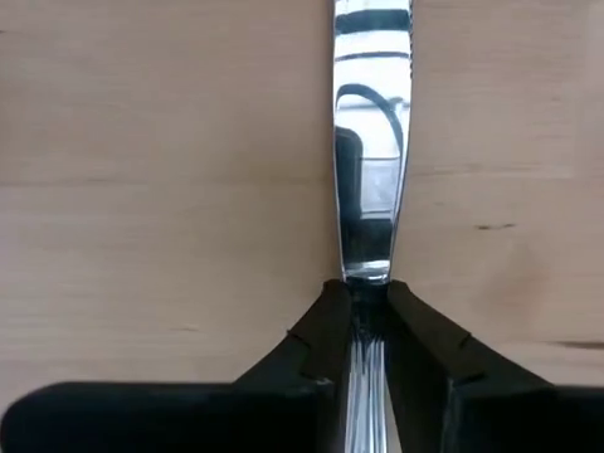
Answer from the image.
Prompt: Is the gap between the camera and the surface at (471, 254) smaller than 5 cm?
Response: no

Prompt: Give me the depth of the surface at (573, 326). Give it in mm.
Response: 117 mm

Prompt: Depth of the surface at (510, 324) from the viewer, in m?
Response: 0.116 m

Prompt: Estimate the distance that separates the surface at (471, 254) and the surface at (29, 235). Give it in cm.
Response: 11.7 cm

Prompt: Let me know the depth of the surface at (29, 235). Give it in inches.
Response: 4.1 in

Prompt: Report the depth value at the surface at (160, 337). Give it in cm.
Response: 11.1 cm

